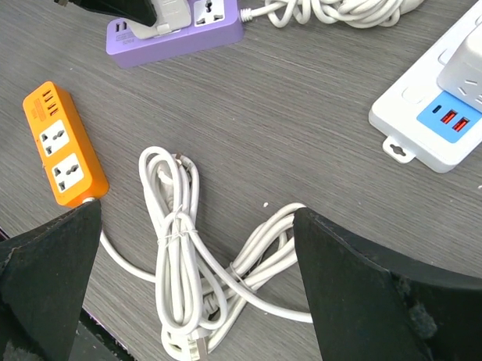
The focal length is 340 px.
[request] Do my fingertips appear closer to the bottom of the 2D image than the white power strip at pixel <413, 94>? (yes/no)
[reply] yes
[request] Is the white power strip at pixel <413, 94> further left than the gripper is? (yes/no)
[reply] no
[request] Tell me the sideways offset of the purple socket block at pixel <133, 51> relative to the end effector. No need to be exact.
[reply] 77 mm left
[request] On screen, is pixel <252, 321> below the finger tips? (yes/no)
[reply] yes
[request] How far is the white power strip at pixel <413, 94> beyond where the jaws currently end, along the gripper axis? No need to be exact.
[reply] 144 mm
